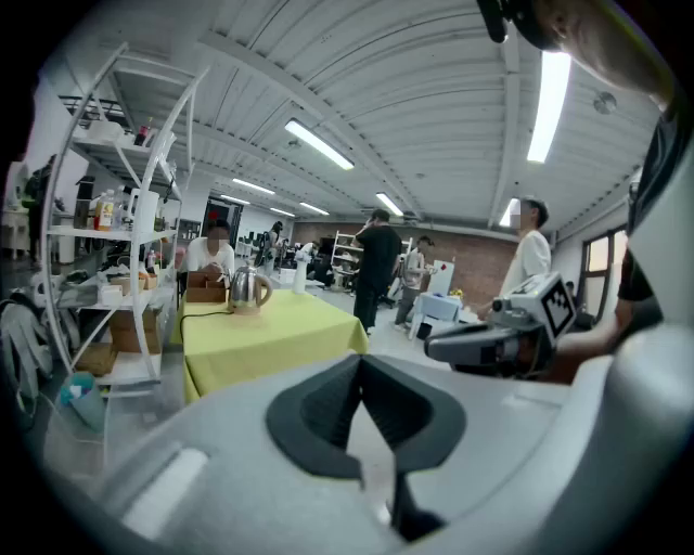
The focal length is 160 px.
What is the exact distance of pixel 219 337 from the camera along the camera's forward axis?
0.438 meters

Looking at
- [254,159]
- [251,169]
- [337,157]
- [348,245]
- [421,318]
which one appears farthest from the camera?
[348,245]

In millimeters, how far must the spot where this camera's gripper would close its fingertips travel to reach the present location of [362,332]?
880

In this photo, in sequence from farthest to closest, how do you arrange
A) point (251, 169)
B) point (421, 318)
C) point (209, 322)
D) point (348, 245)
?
1. point (348, 245)
2. point (251, 169)
3. point (421, 318)
4. point (209, 322)

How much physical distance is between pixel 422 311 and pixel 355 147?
2716mm

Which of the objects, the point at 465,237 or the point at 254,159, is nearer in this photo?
the point at 254,159

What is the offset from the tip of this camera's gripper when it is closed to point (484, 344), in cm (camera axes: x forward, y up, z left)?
(3.0, -2.1, -13.0)

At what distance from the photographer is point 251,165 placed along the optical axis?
10.769 ft

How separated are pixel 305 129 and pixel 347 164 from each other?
0.868 m

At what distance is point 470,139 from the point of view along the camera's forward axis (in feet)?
4.772

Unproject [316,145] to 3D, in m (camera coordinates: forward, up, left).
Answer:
(1.878, 1.775, 0.530)

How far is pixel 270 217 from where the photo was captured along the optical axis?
5.511m

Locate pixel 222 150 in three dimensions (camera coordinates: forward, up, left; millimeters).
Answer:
(2500, 2762, 2915)

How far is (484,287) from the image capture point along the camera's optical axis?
12.387 feet

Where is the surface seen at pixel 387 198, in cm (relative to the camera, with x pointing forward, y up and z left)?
(331.2, 163.8, -71.2)

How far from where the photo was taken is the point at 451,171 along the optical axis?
7.530ft

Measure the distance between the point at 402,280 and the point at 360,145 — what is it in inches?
88.11

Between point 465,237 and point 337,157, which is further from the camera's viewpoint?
point 465,237

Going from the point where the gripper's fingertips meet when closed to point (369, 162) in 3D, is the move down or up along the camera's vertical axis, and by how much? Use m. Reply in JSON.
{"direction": "up", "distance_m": 1.913}

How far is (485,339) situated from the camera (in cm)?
14.1

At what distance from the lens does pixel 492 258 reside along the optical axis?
3.693m

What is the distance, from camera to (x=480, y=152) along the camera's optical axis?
5.212 ft

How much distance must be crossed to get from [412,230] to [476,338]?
17.276ft

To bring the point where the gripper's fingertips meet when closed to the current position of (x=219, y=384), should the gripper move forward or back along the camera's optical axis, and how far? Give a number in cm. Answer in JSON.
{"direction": "forward", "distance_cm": 26.5}

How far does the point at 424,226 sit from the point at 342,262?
2806 millimetres

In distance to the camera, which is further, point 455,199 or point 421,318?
point 455,199

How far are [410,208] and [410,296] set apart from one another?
8.417 ft
